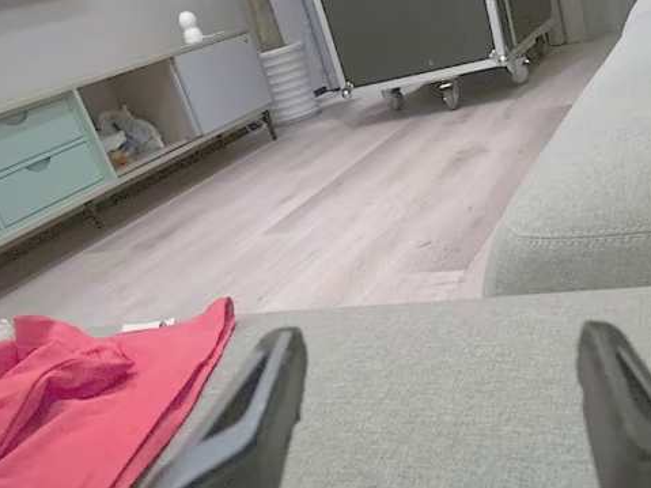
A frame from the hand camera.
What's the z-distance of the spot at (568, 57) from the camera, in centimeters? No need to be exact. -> In this image, the depth of the spot at (568, 57) is roughly 293 centimeters.
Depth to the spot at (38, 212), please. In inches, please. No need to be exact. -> Relative to the camera, the spot at (38, 212) sits at a depth of 88 inches.
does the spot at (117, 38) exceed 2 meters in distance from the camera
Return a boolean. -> True
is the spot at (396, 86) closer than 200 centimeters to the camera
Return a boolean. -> False
